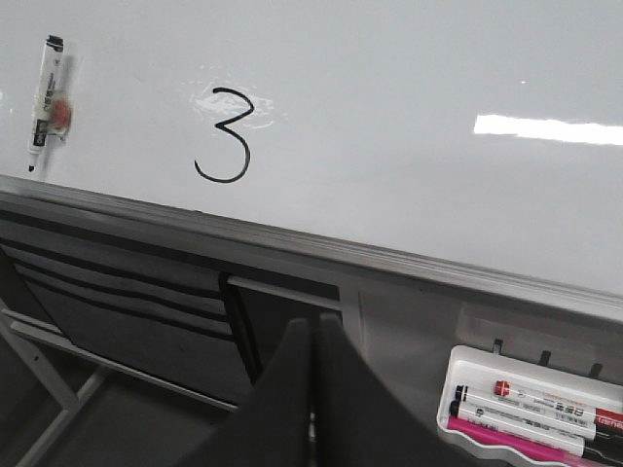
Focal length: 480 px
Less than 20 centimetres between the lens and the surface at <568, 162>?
no

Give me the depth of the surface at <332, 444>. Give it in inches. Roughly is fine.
roughly 3 inches

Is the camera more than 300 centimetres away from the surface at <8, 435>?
no

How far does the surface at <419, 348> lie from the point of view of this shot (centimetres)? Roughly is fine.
roughly 48 centimetres

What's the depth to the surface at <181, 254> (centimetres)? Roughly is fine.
roughly 53 centimetres

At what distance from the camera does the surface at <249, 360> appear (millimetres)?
roughly 617 millimetres

